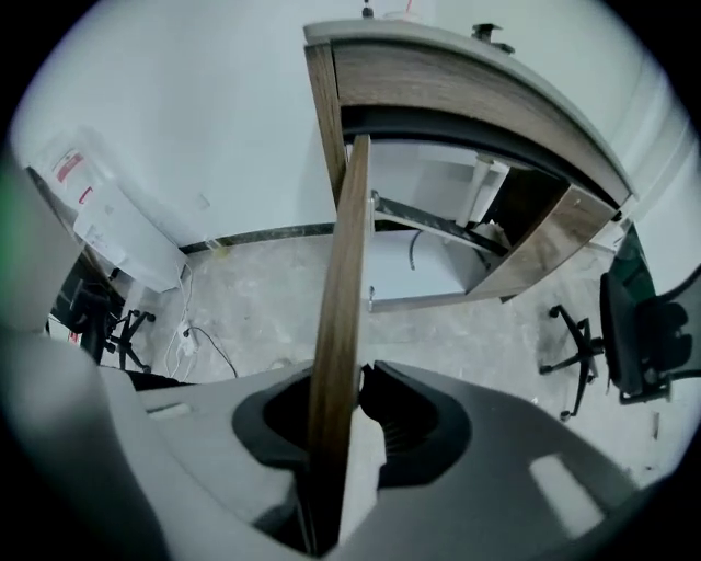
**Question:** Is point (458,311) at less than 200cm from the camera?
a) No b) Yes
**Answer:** b

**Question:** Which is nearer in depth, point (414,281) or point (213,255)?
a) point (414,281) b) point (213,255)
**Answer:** a

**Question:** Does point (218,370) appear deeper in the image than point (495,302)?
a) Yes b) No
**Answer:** b

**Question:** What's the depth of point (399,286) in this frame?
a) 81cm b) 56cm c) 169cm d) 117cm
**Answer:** b

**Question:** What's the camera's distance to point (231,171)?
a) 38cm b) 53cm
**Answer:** b

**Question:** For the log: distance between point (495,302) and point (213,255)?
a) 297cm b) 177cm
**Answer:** b

